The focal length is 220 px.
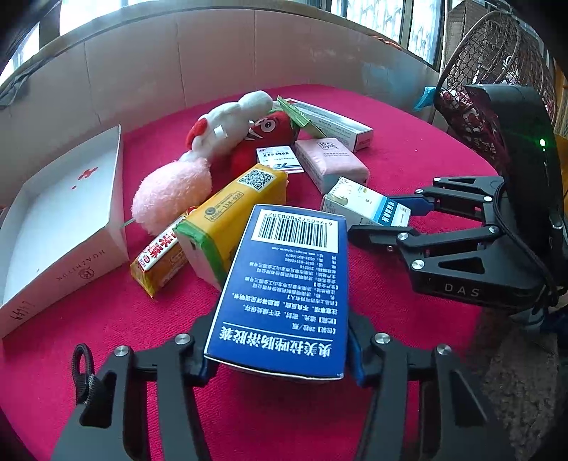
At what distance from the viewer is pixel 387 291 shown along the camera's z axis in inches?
6.02

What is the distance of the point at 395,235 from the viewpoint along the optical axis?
14.0cm

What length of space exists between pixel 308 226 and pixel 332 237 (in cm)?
1.3

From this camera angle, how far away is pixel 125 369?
5.3 centimetres

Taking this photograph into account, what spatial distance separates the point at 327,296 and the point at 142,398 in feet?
0.285

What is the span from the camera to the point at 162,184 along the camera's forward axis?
14.6cm

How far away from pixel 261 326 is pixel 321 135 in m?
0.215

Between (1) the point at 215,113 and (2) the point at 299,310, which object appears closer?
(2) the point at 299,310

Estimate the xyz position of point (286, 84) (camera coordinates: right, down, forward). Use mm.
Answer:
(11, -398, 463)

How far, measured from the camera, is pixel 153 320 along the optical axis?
0.133 m

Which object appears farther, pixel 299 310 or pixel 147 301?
pixel 147 301

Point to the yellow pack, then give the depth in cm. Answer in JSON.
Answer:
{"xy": [230, 220], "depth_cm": 11.7}

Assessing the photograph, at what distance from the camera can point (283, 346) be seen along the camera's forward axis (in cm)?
7.1

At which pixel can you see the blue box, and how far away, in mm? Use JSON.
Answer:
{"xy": [284, 284], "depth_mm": 87}

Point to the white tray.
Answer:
(64,227)

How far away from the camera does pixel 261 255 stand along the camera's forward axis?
95mm

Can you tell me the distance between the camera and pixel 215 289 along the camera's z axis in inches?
6.03

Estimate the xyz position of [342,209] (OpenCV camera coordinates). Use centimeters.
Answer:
(4.4, -2.2, 15.6)

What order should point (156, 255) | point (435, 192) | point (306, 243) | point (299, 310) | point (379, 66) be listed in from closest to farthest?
1. point (299, 310)
2. point (306, 243)
3. point (156, 255)
4. point (435, 192)
5. point (379, 66)

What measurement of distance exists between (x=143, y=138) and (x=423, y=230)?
463 millimetres
